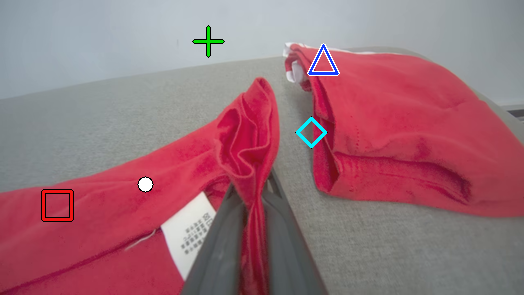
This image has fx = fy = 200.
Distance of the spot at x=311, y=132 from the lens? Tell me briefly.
Seen from the camera, the spot at x=311, y=132 lies at a depth of 17.1 centimetres.
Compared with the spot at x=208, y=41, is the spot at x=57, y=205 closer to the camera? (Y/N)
Y
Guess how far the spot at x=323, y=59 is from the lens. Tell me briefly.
The camera sees the spot at x=323, y=59 at a depth of 13.8 centimetres.
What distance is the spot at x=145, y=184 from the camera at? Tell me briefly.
The spot at x=145, y=184 appears at a camera distance of 12.1 centimetres.
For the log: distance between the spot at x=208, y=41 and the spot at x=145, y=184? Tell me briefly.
The real-world distance between the spot at x=208, y=41 and the spot at x=145, y=184 is approximately 41.1 centimetres.
